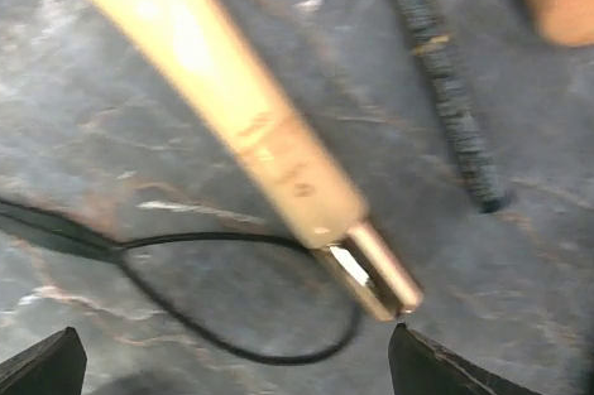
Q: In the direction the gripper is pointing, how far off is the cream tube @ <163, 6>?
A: 4 centimetres
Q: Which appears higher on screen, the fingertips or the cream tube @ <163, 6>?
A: the cream tube @ <163, 6>
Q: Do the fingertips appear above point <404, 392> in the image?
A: yes
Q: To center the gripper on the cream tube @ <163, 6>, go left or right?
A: left
